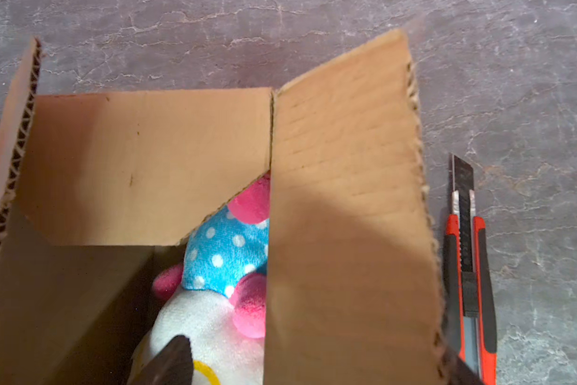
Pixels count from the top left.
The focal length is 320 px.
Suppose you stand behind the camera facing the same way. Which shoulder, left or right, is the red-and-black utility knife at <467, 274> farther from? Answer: left
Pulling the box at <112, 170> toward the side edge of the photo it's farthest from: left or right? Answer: right
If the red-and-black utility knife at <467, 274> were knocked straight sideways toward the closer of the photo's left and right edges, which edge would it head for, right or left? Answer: right
